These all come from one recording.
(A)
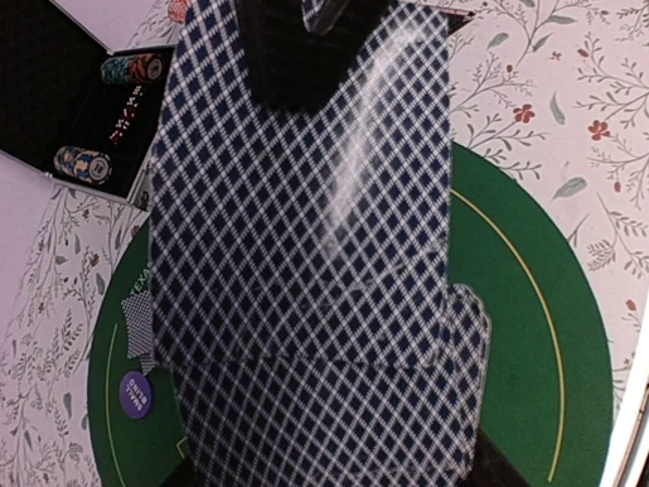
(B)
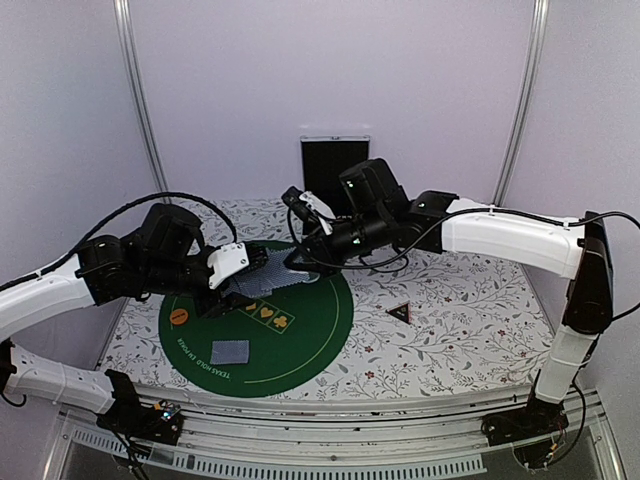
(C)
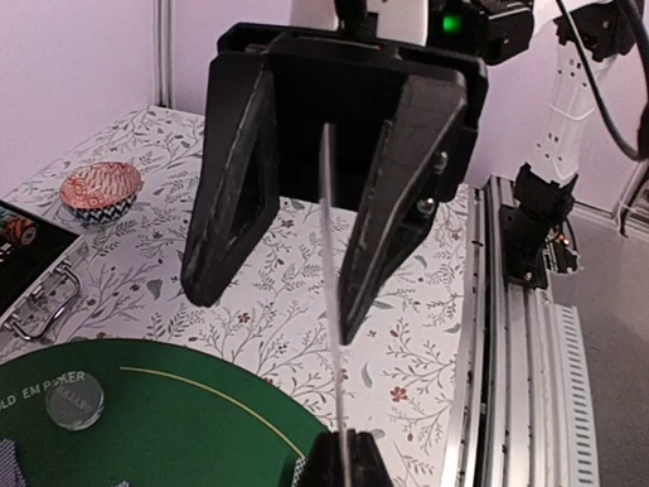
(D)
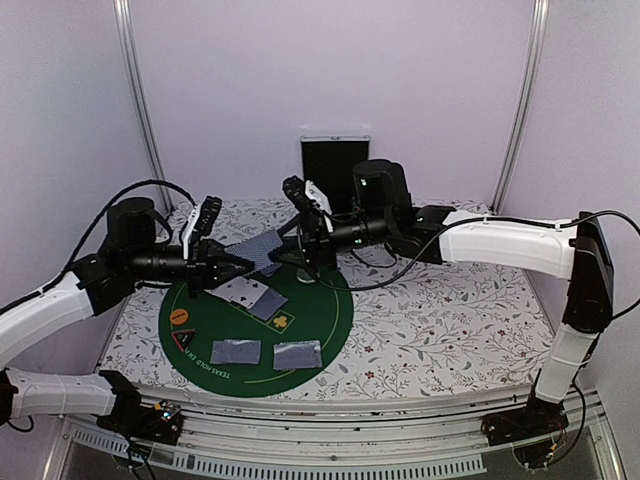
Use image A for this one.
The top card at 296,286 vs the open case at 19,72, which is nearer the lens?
top card
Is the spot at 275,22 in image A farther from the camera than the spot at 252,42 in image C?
no
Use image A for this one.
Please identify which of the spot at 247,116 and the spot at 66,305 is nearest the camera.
spot at 247,116
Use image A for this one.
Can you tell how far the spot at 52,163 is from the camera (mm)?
500
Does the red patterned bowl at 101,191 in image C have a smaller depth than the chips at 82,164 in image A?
no
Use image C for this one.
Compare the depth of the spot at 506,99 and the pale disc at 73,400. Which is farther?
spot at 506,99
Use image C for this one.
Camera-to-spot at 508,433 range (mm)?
384
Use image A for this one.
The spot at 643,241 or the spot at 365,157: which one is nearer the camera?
spot at 365,157
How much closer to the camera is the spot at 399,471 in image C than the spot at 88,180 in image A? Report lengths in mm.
113
